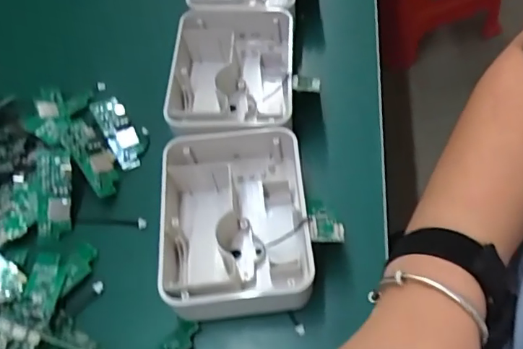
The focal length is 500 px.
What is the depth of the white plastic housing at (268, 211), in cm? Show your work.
Endpoints: (235, 131), (235, 316)
Real span ≈ 13.4 cm
Apparent span = 316 − 131 = 185 px
Distance = focal length × real span ÷ apparent span = 500 × 13.4 ÷ 185 = 36.2 cm
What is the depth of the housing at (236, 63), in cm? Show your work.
Endpoints: (169, 76), (292, 76)
Real span ≈ 10.7 cm
Apparent span = 292 − 169 = 123 px
Distance = focal length × real span ÷ apparent span = 500 × 10.7 ÷ 123 = 43.5 cm
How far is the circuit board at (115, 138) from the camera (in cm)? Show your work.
Endpoints: (102, 100), (137, 167)
Real span ≈ 6.3 cm
Apparent span = √((137 − 102)² + (167 − 100)²) = 76 px
Distance = focal length × real span ÷ apparent span = 500 × 6.3 ÷ 76 = 41.4 cm
